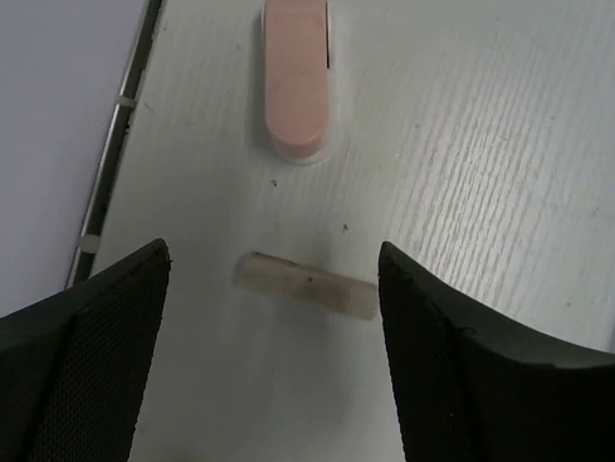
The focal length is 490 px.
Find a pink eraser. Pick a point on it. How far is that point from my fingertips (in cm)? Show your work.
Where the fingertips would meet: pixel (271, 253), depth ≈ 14.9 cm
Pink eraser: pixel (296, 18), depth ≈ 17.6 cm
Forward = object depth − fingertip depth = 17.6 − 14.9 = 2.7 cm
Right of the fingertips ≈ 0.8 cm
Down from the fingertips ≈ -8.1 cm
Straight-line distance = √(forward² + right² + down²) = √(2.7² + 0.8² + (-8.1)²) = 8.6 cm
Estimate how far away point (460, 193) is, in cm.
20.2
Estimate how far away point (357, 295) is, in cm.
18.6
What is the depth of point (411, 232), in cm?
20.4
